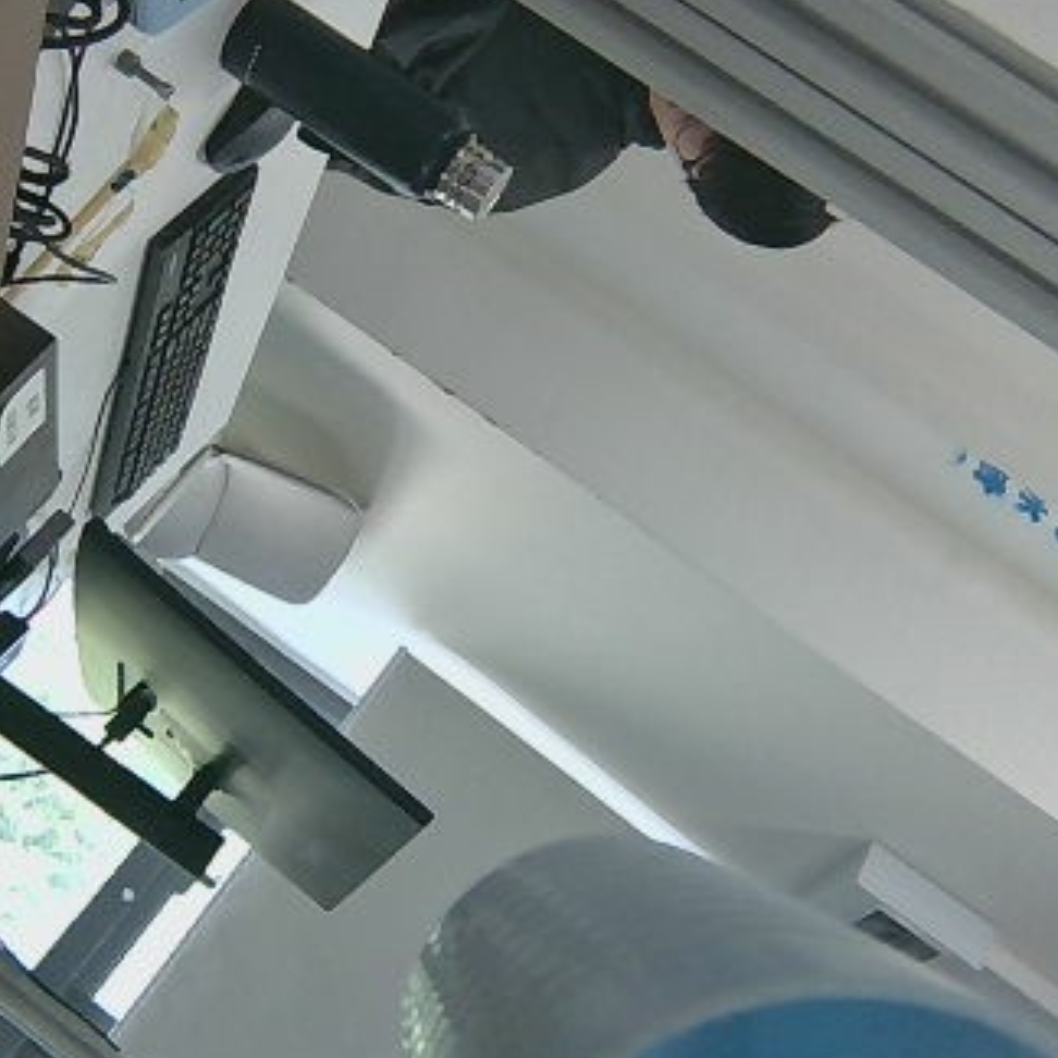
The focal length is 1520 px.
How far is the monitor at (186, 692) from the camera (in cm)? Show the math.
Physical size: about 31.1 cm
Edge pixels: (75, 593), (377, 863)
Apparent size = sqrt((377 - 75)^2 + (863 - 593)^2) = 405 px
Distance = focal length * physical size / apparent size = 1520 * 31.1 / 405 = 116.7 cm
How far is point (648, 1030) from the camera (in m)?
0.149
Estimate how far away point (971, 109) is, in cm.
42.9
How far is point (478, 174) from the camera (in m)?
1.087
